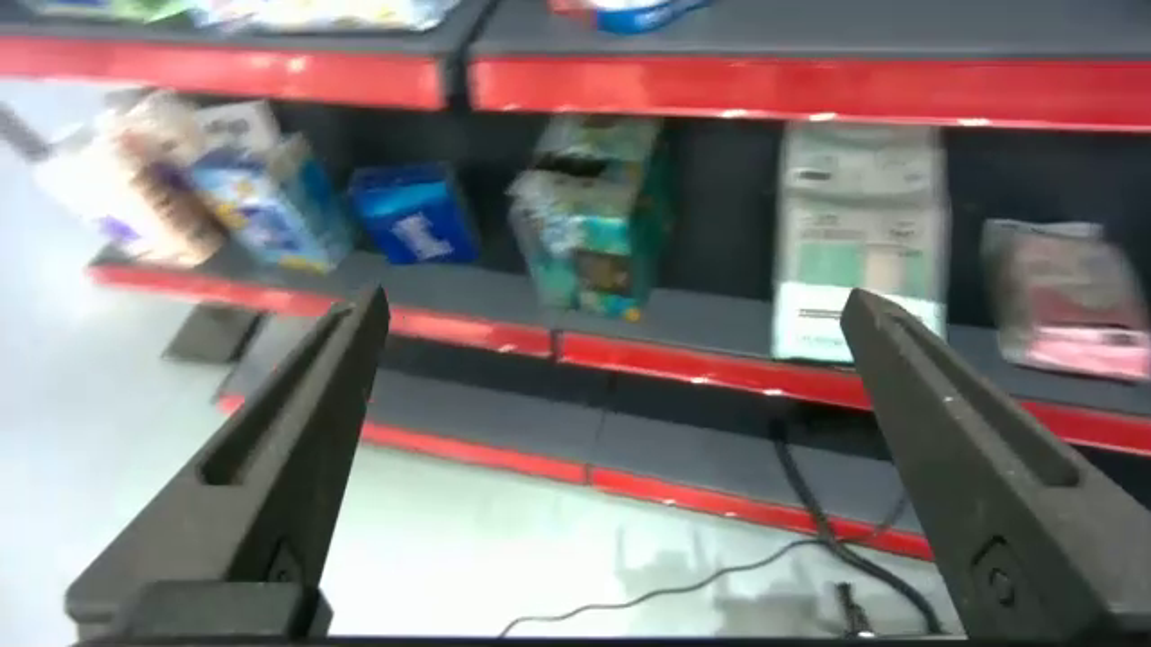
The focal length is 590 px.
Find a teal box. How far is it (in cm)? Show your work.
Position in the image: (270, 194)
Edge pixels: (242, 152), (321, 270)
Apparent size = √((321 − 242)² + (270 − 152)²) = 142 px
True size ≈ 19.2 cm
Distance from the camera = focal length × true size / apparent size = 590 × 19.2 / 142 = 79.8 cm
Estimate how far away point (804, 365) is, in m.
0.691
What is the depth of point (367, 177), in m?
0.792
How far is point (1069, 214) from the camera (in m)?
0.721
